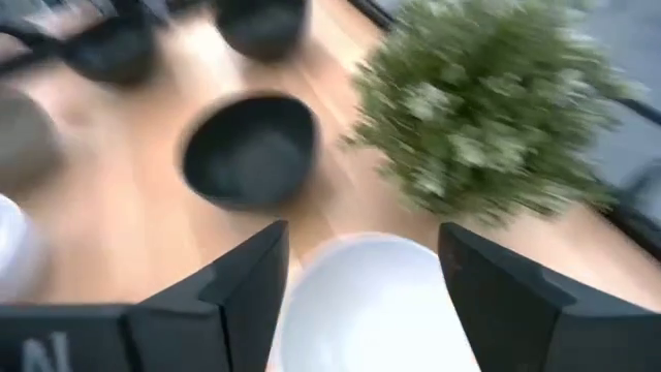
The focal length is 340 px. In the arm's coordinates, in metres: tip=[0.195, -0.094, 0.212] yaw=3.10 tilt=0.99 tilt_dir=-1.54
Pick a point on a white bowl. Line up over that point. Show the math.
White bowl: at (370, 320)
Spot straight below the gripper: (370, 357)
Gap right in the image ≈ 0.002 m
Gap up in the image ≈ 0.028 m
Image right, in the arm's axes = (cos(yaw), sin(yaw)) = (cos(3.10), sin(3.10)) = (-0.999, 0.042)
Image up, in the arm's axes = (-sin(yaw), cos(yaw)) = (-0.042, -0.999)
Move = gap right × image right + gap up × image up = 0.002 × (-0.999, 0.042) + 0.028 × (-0.042, -0.999) = (-0.003, -0.028) m
Target = tip + move = (0.195, -0.094) + (-0.003, -0.028) = (0.192, -0.122) m
Length of the move = √((-0.003)² + (-0.028)²) = 0.028 m
Lined up already (within 0.02 m)? 0.028 ≥ 0.02, so no
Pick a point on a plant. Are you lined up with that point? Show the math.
Plant: at (485, 82)
Spot straight below the gripper: (370, 357)
Gap right in the image ≈ 0.080 m
Gap up in the image ≈ 0.118 m
Image right, in the arm's axes = (cos(yaw), sin(yaw)) = (cos(3.10), sin(3.10)) = (-0.999, 0.042)
Image up, in the arm's axes = (-sin(yaw), cos(yaw)) = (-0.042, -0.999)
Move = gap right × image right + gap up × image up = 0.080 × (-0.999, 0.042) + 0.118 × (-0.042, -0.999) = (-0.085, -0.115) m
Target = tip + move = (0.195, -0.094) + (-0.085, -0.115) = (0.110, -0.209) m
Length of the move = √((-0.085)² + (-0.115)²) = 0.143 m
Lined up (within 0.02 m)? 0.143 ≥ 0.02, so no
